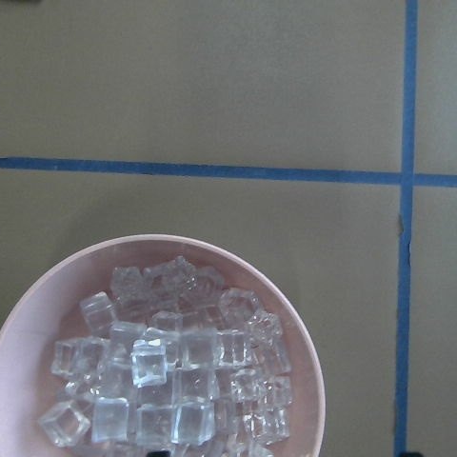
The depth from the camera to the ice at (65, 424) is 29.8 cm.
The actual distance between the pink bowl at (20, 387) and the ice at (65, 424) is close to 3.9 cm.
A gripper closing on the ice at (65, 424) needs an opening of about 2.7 cm.
